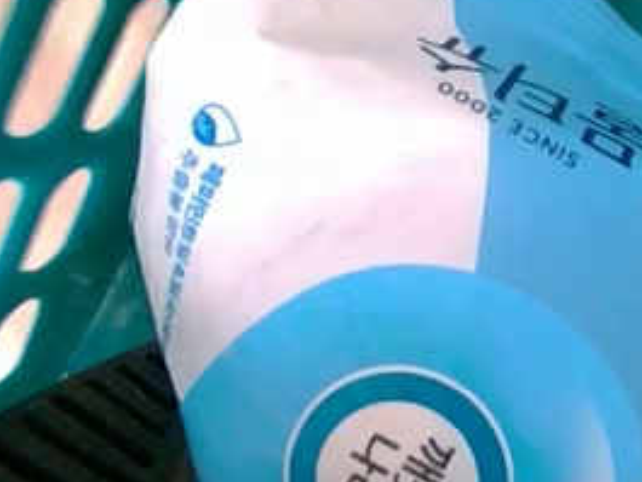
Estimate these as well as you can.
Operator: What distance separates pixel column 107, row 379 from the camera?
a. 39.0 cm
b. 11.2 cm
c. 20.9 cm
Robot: b. 11.2 cm
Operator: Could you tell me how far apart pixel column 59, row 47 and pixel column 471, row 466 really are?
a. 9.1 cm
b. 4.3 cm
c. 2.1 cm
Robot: a. 9.1 cm
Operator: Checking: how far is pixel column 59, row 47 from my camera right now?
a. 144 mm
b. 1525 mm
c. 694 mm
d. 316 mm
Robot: a. 144 mm
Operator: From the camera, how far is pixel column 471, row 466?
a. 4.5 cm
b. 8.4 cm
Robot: b. 8.4 cm
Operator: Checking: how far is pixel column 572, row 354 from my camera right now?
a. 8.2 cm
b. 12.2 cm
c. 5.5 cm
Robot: a. 8.2 cm
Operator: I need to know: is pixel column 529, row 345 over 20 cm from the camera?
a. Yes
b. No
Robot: b. No
